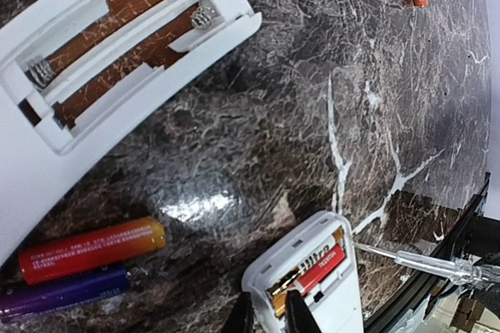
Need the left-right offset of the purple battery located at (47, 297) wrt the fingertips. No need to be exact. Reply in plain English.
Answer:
Measured left/right from the fingertips, the purple battery located at (47, 297) sits 6 cm to the left.
